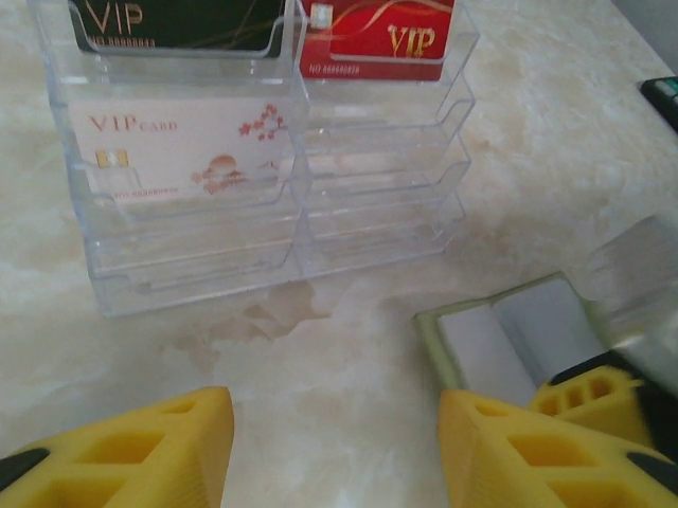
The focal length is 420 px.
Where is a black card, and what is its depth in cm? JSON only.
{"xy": [180, 21], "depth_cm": 17.2}
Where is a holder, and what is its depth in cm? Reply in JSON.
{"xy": [191, 238], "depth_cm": 21.9}
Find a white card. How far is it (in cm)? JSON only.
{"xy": [180, 153], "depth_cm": 18.1}
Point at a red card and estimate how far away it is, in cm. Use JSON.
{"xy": [387, 37], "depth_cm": 20.4}
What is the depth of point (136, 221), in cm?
21.4
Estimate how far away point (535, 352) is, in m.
0.248
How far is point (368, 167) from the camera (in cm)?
28.1
